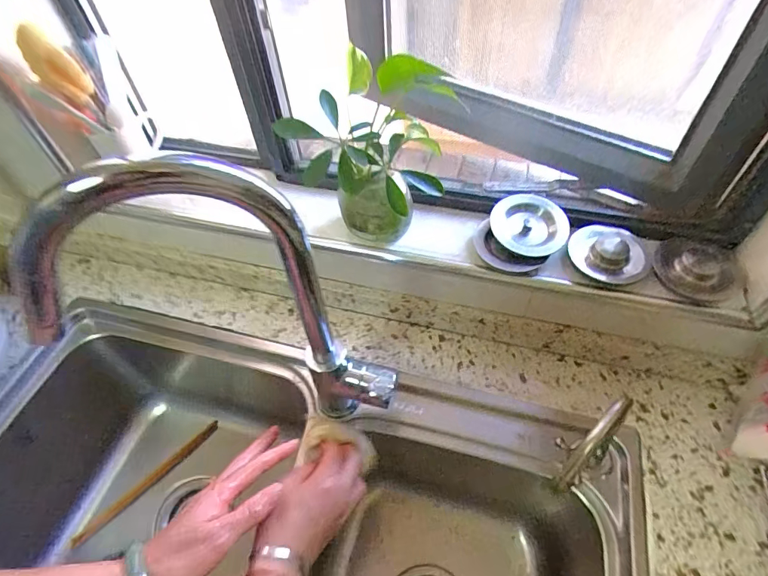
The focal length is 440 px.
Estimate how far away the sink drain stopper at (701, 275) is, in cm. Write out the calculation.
Endpoints: (653, 270), (737, 270)
Actual size ≈ 8.8 cm
Size in the image = 737 − 653 = 84 px
Depth = focal length × actual size ÷ size in the image = 440 × 8.8 ÷ 84 = 46.1 cm
